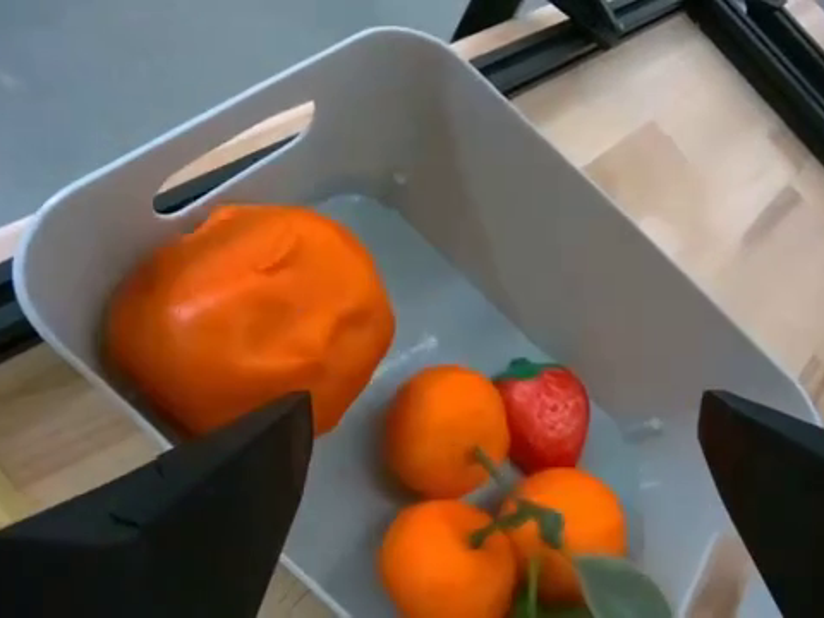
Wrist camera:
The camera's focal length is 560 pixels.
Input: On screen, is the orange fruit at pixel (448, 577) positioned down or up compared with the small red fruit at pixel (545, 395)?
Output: Down.
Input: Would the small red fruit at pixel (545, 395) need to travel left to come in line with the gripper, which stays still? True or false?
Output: True.
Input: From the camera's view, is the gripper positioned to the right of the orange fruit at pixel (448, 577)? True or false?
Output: True.
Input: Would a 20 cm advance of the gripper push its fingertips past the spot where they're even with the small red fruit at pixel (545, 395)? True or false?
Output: True.
